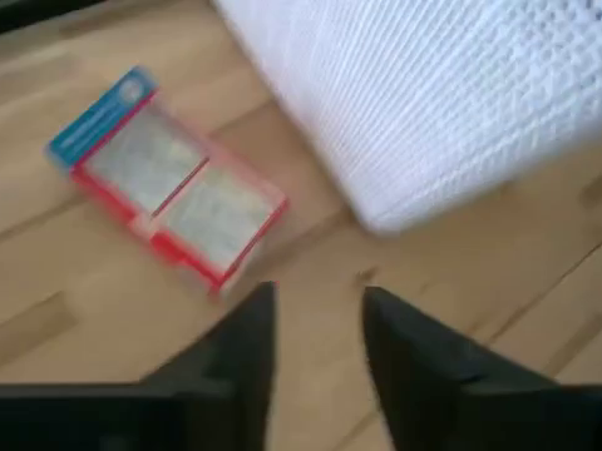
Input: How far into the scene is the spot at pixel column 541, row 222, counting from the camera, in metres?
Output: 0.329
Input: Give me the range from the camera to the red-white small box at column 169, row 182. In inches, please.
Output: 10.0
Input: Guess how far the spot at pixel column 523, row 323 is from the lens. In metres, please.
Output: 0.298
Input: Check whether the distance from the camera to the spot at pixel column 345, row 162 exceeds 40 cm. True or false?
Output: false
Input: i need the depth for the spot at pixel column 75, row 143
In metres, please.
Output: 0.236
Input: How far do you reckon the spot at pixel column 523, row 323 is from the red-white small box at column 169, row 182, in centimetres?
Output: 26.7
